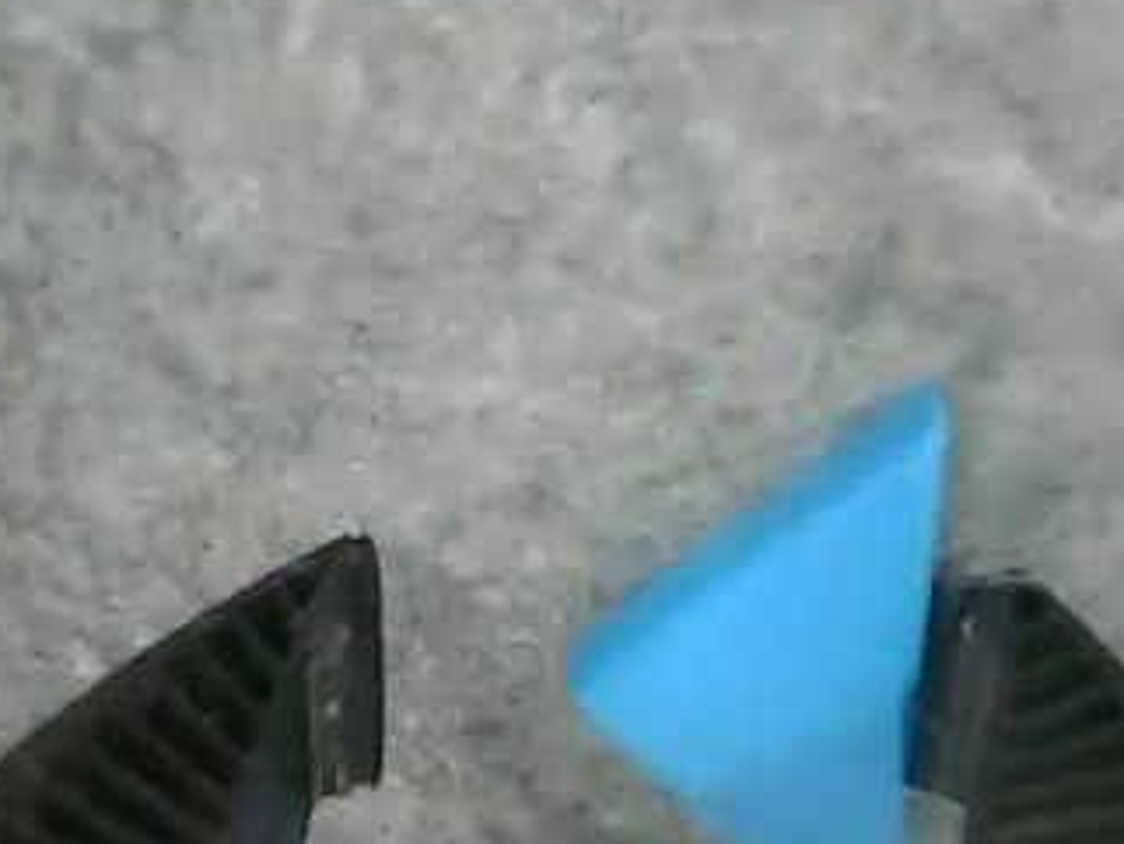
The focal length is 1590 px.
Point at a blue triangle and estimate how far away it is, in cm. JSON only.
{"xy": [789, 677], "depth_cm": 11.9}
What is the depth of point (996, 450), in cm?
11.7
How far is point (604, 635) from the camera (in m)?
0.12
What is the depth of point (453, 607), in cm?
12.8
